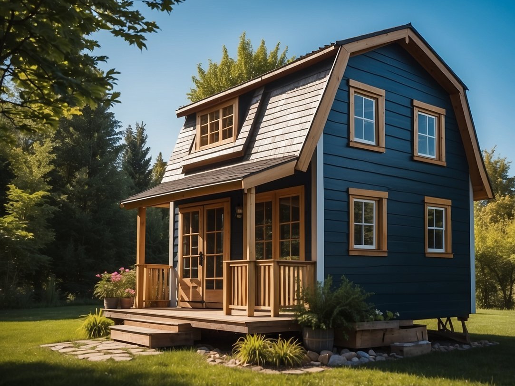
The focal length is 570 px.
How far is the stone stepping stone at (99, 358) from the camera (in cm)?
875.8
